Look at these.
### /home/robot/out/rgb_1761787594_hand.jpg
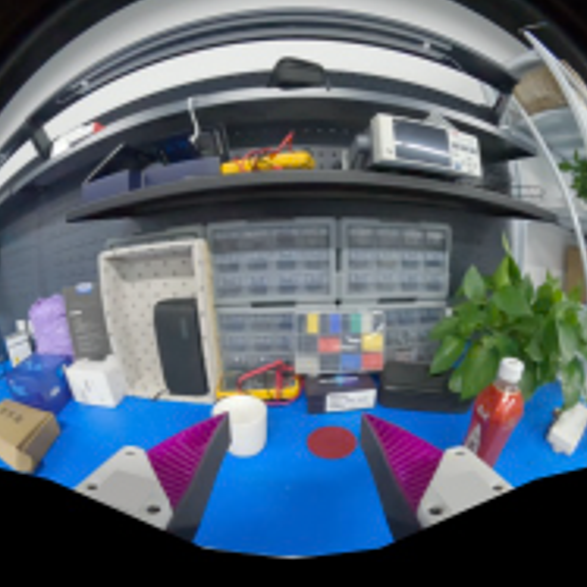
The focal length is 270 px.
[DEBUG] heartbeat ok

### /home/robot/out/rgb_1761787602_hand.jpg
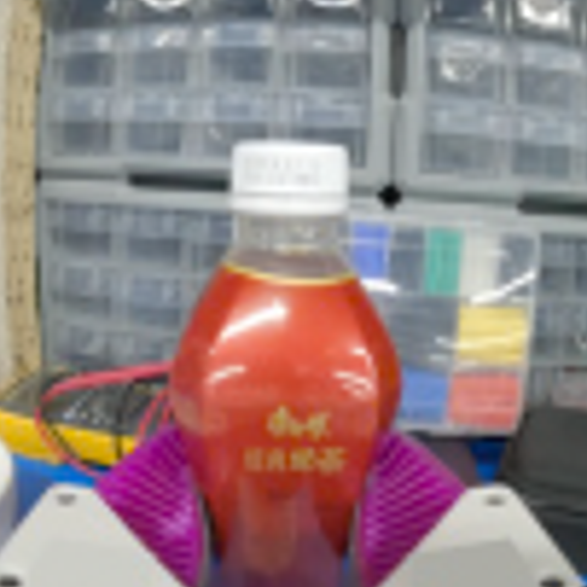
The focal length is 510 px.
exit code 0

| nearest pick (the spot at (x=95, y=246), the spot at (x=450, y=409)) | The spot at (x=450, y=409) |
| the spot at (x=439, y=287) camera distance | 30 cm |
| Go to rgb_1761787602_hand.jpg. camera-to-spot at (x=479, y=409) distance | 30 cm |
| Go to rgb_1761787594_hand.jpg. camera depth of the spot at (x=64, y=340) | 60 cm |
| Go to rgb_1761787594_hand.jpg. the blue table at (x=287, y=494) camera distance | 32 cm |
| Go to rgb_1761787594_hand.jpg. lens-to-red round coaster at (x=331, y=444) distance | 42 cm |
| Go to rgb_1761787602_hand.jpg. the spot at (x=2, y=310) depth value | 34 cm |
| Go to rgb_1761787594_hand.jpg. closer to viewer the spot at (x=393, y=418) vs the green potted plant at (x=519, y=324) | The green potted plant at (x=519, y=324) |
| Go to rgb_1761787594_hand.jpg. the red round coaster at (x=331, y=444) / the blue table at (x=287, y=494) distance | 13 cm |
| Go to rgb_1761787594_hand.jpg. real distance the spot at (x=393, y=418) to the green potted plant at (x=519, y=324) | 31 cm |
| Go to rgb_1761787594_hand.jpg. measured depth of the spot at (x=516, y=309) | 36 cm |
